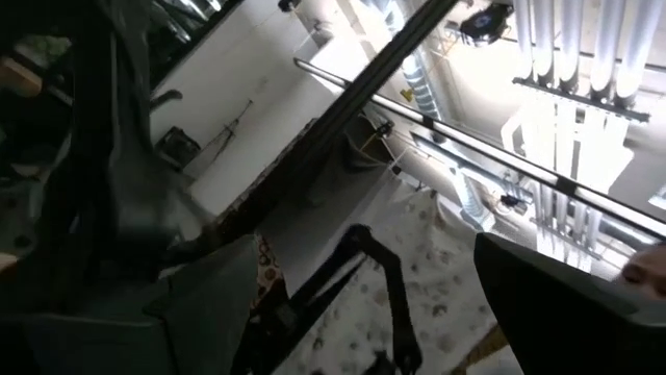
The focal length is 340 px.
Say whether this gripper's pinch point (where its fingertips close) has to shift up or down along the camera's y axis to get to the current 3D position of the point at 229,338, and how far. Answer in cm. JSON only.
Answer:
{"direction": "down", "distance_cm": 1.8}

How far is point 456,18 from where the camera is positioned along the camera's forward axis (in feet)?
9.375

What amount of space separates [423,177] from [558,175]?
236.5cm

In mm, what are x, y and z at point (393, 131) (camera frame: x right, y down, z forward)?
(875, -896, 5123)

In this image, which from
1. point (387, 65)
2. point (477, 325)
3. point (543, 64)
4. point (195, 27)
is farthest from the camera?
point (195, 27)

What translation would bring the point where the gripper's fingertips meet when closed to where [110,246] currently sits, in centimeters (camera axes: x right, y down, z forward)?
(-14.5, 1.4, 9.1)

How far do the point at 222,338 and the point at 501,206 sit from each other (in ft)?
15.862

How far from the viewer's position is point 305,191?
3.009 meters

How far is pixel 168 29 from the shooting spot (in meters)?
4.084

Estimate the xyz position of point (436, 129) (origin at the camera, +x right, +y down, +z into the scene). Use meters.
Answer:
(1.047, -0.638, 3.516)

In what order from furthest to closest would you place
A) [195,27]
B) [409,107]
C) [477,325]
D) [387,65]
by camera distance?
[195,27] > [409,107] > [477,325] > [387,65]

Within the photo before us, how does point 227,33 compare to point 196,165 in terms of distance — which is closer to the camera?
point 227,33

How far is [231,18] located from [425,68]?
8.767ft

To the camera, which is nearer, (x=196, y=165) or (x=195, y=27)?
(x=195, y=27)

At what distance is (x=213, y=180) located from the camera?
15.542 ft

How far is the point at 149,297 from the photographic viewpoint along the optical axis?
0.066 meters

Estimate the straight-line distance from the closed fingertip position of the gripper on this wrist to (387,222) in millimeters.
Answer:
2402

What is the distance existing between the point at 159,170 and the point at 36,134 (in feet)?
6.310

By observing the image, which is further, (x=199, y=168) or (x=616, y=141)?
(x=199, y=168)

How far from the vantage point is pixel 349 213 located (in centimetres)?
267.8

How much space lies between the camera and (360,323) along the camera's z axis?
7.361ft

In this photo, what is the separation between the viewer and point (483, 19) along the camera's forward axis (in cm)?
253.4

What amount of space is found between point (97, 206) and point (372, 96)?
42.9cm

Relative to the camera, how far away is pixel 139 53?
253 millimetres

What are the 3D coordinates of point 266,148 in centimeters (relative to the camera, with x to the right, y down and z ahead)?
(-98.7, -60.3, 480.5)

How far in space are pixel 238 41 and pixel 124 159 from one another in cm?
487.6

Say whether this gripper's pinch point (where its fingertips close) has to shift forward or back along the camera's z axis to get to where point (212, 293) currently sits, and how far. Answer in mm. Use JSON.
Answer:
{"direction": "back", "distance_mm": 35}
